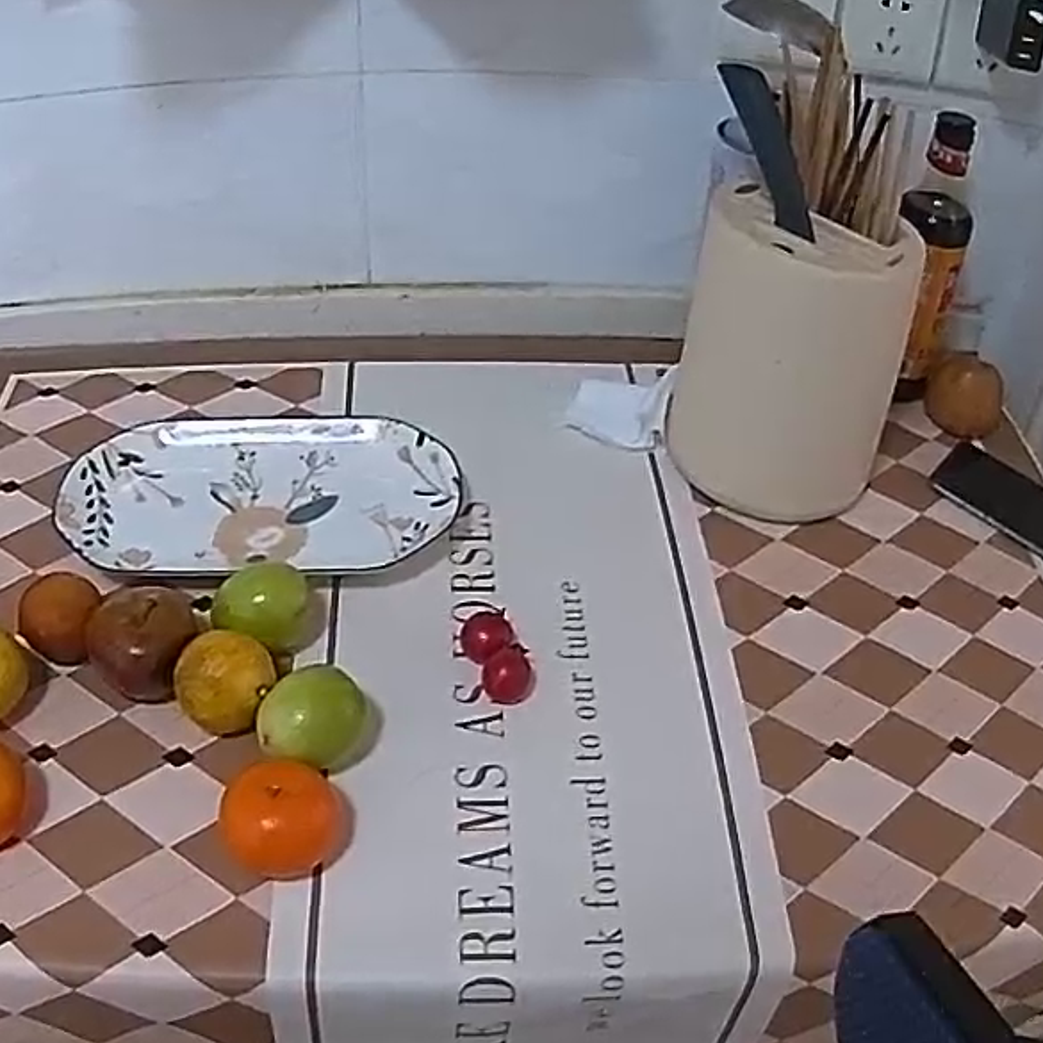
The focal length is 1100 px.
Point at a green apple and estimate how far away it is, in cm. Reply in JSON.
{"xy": [311, 717], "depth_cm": 57.9}
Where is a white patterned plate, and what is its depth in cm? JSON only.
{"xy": [320, 492], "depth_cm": 75.9}
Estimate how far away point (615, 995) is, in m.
0.521
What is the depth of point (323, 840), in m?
0.553
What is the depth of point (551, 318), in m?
0.891
